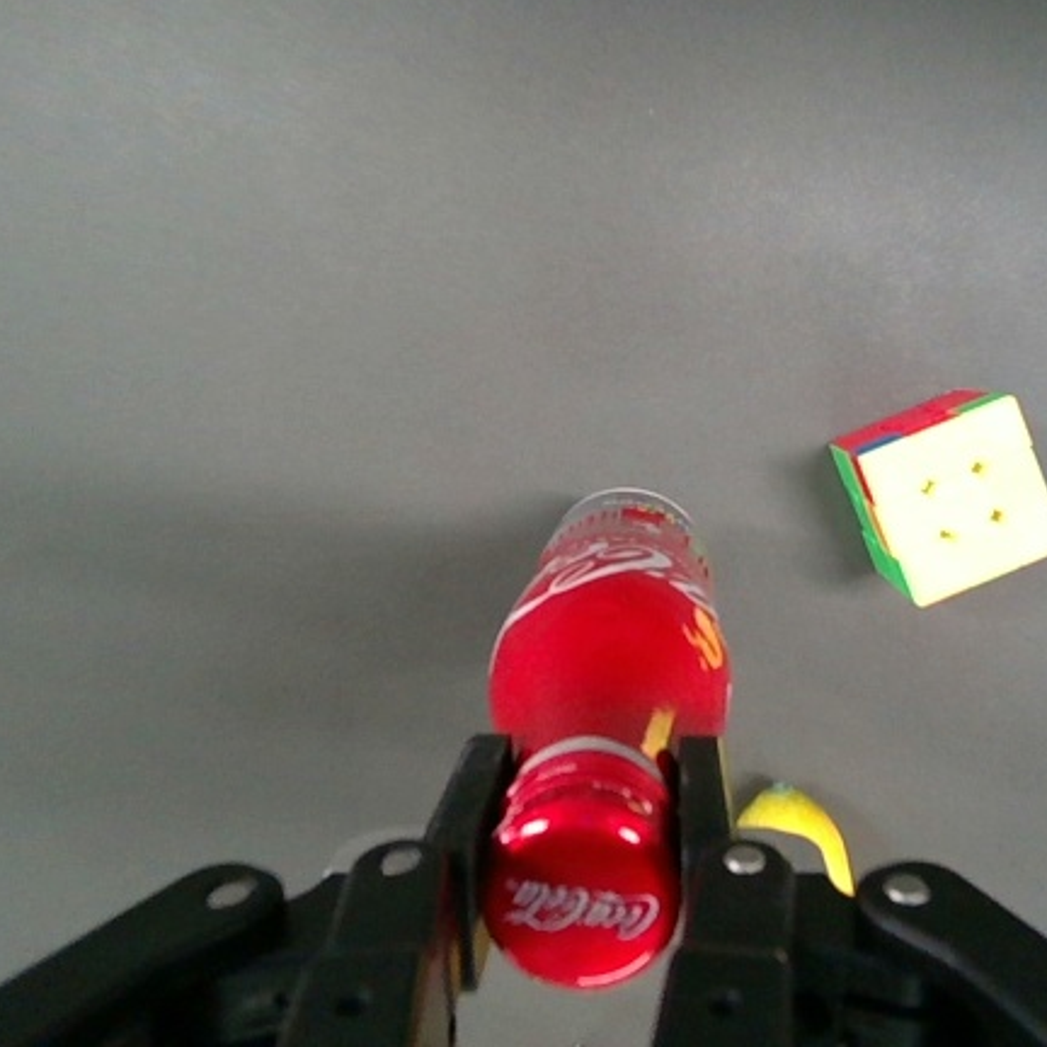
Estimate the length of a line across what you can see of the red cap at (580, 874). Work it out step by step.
Actual size ≈ 3.4 cm
Endpoints: (580, 737), (580, 987)
Apparent size = 987 - 737 = 250 px
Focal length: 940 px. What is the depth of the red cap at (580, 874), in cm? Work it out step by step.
Distance = focal length × actual size / apparent size = 940 × 3.4 / 250 = 12.8 cm
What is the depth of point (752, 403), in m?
0.37
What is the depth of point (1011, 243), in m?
0.36
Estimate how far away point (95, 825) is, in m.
0.39
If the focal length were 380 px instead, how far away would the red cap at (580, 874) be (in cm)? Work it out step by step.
Distance = focal length × actual size / apparent size = 380 × 3.4 / 250 = 5.2 cm
